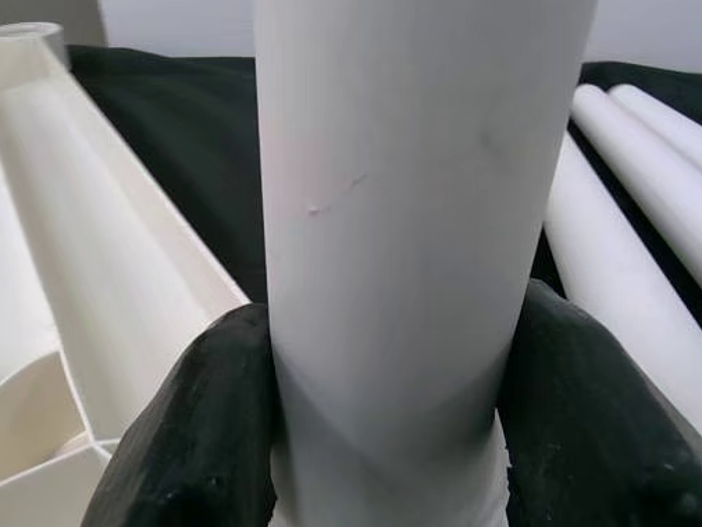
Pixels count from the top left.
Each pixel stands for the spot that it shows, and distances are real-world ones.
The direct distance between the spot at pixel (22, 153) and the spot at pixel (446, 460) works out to 28.8 cm.
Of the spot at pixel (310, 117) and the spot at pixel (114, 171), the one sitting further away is the spot at pixel (114, 171).
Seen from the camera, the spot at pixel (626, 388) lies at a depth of 6.4 cm.
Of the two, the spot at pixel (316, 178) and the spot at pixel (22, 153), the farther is the spot at pixel (22, 153).
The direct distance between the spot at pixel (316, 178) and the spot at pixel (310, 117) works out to 0.7 cm.
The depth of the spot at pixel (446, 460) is 8.0 cm.
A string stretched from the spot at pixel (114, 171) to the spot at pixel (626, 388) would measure 25.5 cm.
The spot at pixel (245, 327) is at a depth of 7.5 cm.
